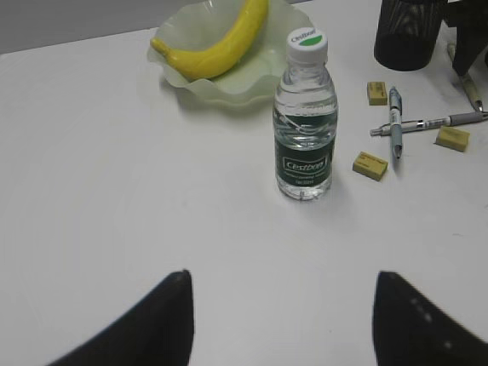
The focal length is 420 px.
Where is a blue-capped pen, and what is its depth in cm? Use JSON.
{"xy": [396, 142], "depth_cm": 44.2}
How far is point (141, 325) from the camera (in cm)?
8.7
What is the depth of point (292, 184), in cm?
41.4
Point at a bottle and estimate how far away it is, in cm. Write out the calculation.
Position in the image: (305, 98)
Edge pixels: (273, 113), (336, 113)
Size in the image = 336 - 273 = 63 px
Actual size ~ 5.4 cm
Distance = focal length * actual size / size in the image = 420 * 5.4 / 63 = 36.0 cm
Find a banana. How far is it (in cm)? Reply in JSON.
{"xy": [209, 63], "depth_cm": 54.5}
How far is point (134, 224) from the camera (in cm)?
42.6
